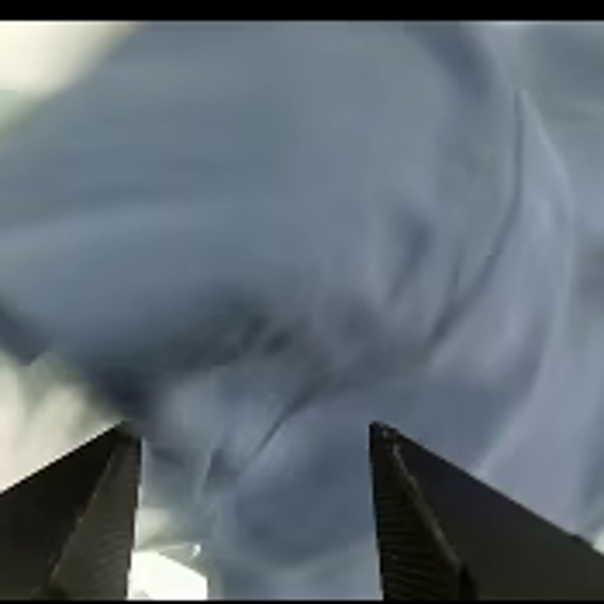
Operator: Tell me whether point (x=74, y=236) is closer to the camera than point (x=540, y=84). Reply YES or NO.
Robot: YES.
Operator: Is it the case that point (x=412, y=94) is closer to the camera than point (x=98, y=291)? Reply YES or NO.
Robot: NO.
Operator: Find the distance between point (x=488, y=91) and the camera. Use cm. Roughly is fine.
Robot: 35 cm.
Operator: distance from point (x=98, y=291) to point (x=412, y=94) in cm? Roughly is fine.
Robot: 15 cm.
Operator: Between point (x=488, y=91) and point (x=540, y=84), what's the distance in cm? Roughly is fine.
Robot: 4 cm.
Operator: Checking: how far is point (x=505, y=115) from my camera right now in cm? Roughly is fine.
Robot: 36 cm.
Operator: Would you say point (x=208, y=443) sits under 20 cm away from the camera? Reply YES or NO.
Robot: NO.
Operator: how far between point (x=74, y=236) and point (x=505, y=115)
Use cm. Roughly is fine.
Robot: 20 cm.
